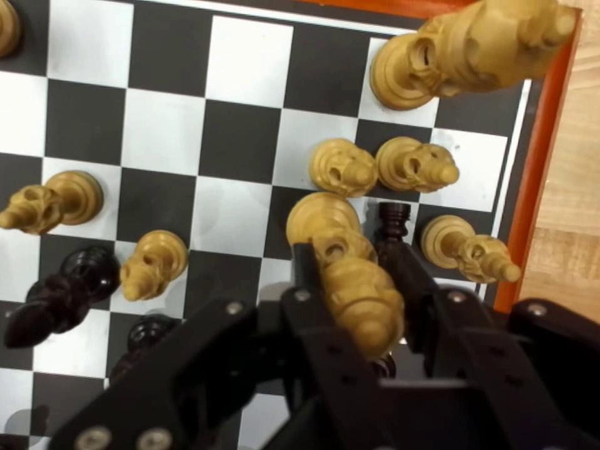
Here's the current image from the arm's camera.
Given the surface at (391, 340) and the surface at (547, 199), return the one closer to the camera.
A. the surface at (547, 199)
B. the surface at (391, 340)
B
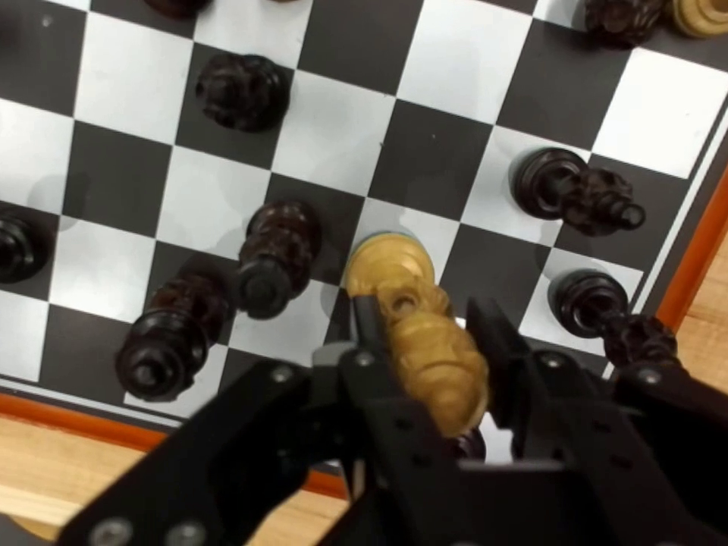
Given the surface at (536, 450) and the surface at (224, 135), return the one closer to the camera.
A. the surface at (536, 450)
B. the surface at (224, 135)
A
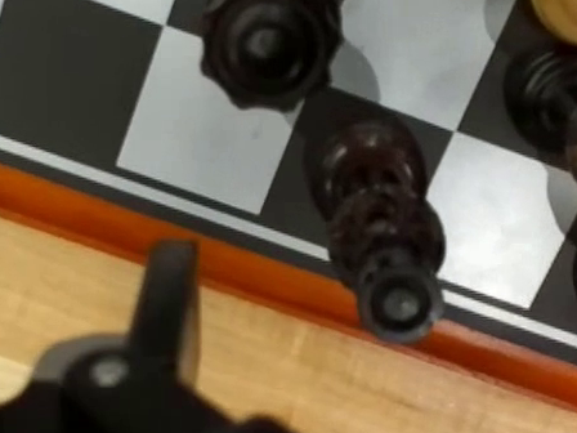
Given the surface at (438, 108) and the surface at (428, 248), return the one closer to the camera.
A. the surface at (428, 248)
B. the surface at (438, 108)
A
